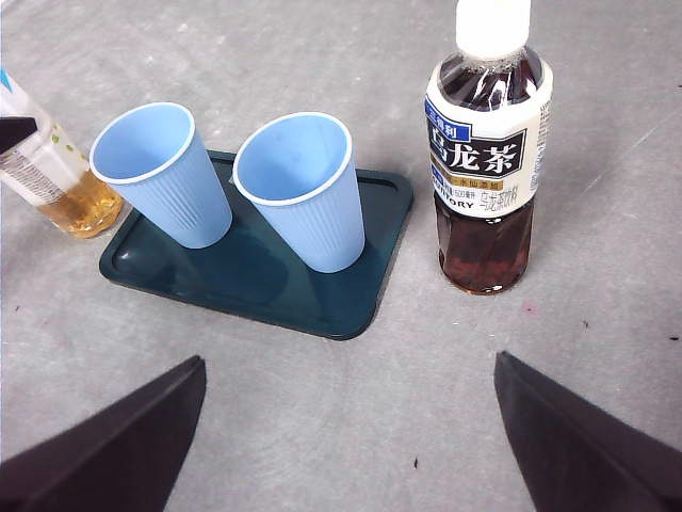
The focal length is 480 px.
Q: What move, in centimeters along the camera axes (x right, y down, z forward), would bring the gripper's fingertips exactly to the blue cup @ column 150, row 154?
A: (-16.8, -11.4, 28.2)
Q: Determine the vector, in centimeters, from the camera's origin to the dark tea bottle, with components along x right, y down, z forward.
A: (6.3, -7.2, 21.7)
